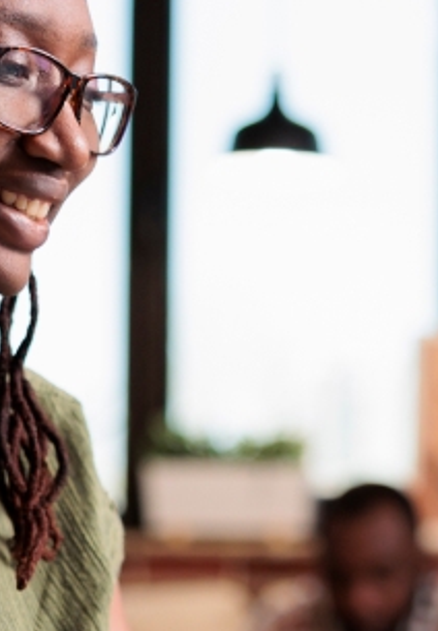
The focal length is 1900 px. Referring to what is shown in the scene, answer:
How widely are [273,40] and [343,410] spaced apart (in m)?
0.93

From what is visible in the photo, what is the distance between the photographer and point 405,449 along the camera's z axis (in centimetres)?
461

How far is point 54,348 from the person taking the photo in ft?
15.5

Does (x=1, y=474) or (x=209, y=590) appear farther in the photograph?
(x=209, y=590)

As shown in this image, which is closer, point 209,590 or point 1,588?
point 1,588

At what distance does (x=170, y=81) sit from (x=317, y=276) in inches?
24.1

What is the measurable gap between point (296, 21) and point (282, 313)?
2.36ft

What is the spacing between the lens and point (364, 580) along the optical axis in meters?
3.79

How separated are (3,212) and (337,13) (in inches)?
141

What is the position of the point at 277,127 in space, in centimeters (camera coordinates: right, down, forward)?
(12, -39, 403)

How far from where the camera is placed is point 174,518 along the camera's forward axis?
451 cm

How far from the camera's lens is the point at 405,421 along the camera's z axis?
4609mm

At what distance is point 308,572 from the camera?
14.9ft

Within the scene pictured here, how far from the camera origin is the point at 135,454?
4721 mm

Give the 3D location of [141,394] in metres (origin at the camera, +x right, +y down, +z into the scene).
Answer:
(-0.19, 0.19, 4.72)

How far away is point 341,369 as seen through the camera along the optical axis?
184 inches

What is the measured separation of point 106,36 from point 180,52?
0.63 feet

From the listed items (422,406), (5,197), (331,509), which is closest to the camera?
(5,197)

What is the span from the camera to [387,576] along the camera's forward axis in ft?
12.4

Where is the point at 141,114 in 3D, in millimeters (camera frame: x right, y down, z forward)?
(-192, -498, 4806)

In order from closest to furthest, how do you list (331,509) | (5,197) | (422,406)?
(5,197) → (331,509) → (422,406)

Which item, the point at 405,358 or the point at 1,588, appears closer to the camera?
the point at 1,588

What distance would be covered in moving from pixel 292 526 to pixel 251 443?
221 mm
